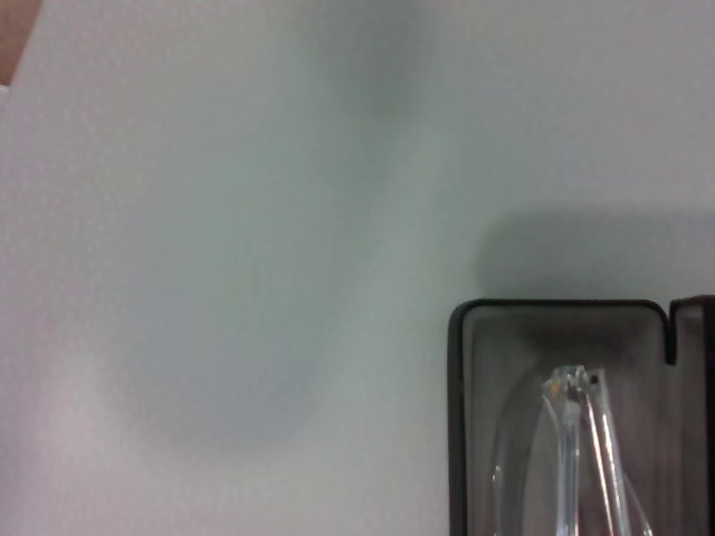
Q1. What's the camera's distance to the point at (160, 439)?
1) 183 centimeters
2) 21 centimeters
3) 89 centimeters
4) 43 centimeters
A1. 2

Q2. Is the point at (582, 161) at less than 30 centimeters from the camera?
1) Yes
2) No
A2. 1

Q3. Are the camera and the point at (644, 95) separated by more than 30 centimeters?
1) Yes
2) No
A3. 2

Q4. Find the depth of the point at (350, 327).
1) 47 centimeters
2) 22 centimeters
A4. 2

